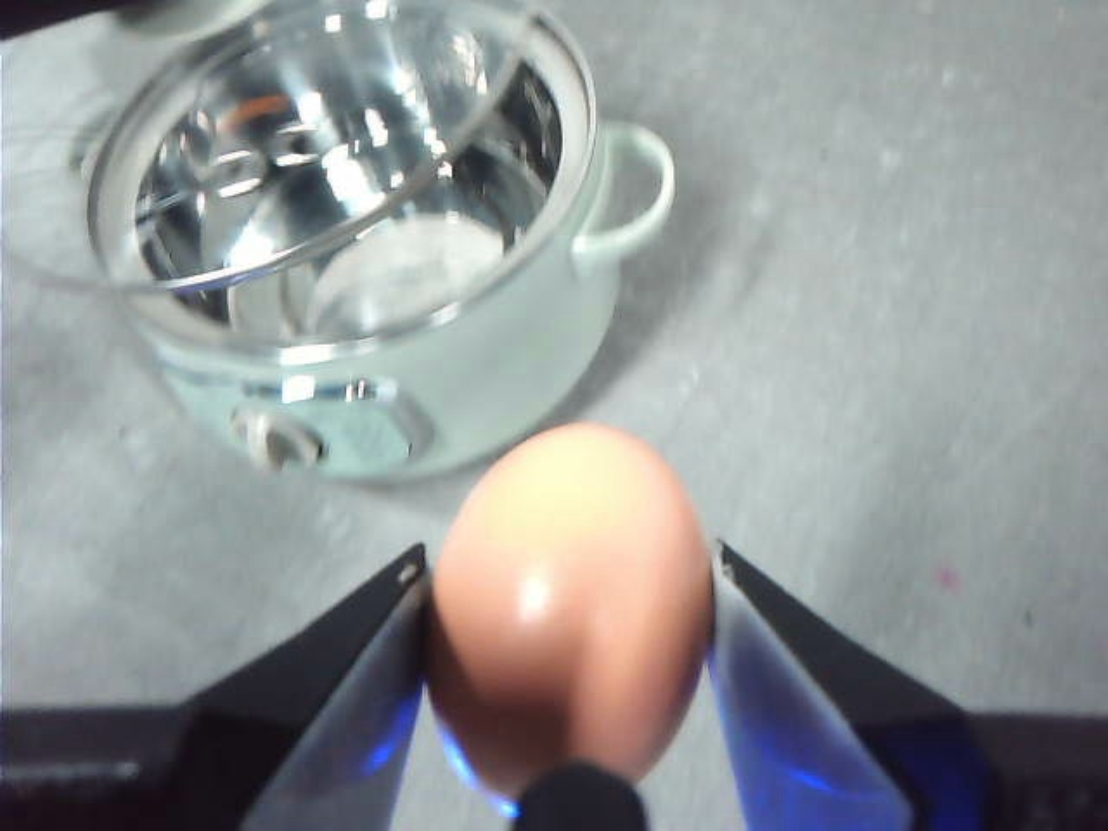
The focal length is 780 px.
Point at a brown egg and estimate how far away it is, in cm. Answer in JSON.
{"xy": [572, 589], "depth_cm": 9.9}
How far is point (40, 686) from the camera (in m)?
0.39
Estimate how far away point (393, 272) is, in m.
0.47
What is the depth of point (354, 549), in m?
0.41
